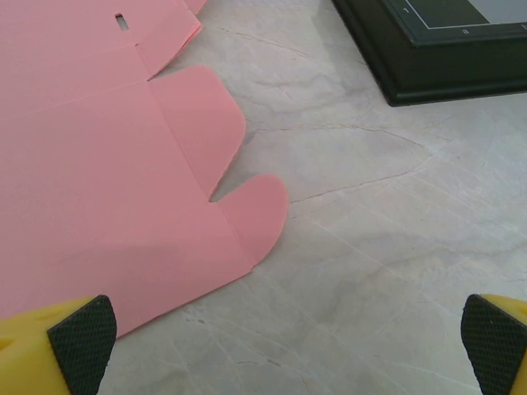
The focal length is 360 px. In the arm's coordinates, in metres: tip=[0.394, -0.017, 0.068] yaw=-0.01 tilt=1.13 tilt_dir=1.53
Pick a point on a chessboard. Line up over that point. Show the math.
Chessboard: at (443, 31)
Going straight down, the gripper lands at: (277, 359)
Offset right in the image ≈ 0.090 m
Offset up in the image ≈ 0.159 m
Image right, in the arm's axes = (cos(yaw), sin(yaw)) = (cos(-0.01), sin(-0.01)) = (1.000, -0.010)
Image up, in the arm's axes = (-sin(yaw), cos(yaw)) = (0.010, 1.000)
Move = offset right * image right + offset up * image up = 0.090 * (1.000, -0.010) + 0.159 * (0.010, 1.000) = (0.092, 0.158) m
Goal = tip + move = (0.394, -0.017) + (0.092, 0.158) = (0.486, 0.141) m
Distance to move = sqrt(0.092^2 + 0.158^2) = 0.183 m
Already lined up (within 0.02 m)? 0.183 >= 0.02, so no
